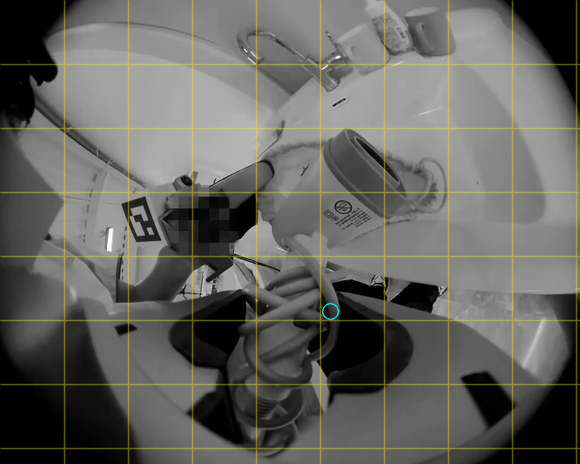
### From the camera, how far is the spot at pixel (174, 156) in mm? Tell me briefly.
That's 895 millimetres.

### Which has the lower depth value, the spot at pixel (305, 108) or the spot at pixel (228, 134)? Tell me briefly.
The spot at pixel (305, 108) is closest.

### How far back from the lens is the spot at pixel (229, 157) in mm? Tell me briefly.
Roughly 862 millimetres.

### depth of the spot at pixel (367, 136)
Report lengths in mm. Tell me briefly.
Estimated at 315 millimetres.

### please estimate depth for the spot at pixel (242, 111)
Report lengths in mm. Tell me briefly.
452 millimetres from the camera.

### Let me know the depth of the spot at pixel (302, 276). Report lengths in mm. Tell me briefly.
Roughly 66 millimetres from the viewpoint.

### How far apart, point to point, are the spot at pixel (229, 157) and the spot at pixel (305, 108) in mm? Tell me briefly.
Just about 716 millimetres.

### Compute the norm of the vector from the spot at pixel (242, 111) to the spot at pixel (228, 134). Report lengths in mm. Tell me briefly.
approx 208 millimetres

